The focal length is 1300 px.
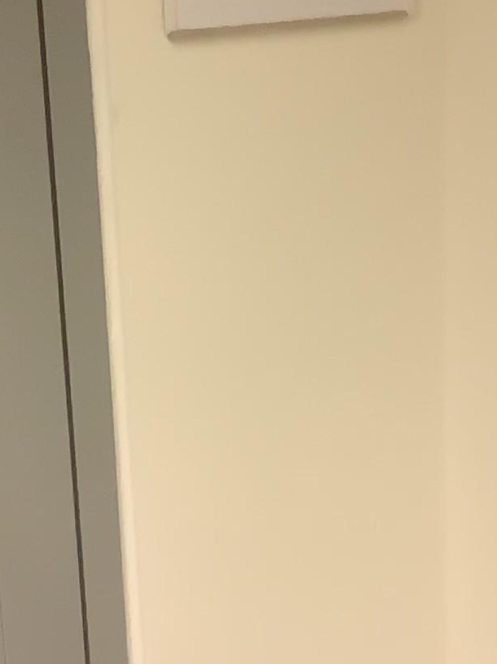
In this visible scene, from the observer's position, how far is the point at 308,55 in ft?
3.49

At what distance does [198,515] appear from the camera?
1146 millimetres

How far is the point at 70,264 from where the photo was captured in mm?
1064

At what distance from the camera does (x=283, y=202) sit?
43.1 inches

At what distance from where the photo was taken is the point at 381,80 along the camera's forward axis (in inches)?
43.1

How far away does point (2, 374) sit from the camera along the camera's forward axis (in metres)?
1.06

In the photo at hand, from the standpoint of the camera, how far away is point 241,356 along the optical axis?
1117 millimetres

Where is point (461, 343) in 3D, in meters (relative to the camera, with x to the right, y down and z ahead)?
(0.19, 0.01, 1.17)

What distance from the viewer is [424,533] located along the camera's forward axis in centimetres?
124

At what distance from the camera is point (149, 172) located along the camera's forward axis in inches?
41.0
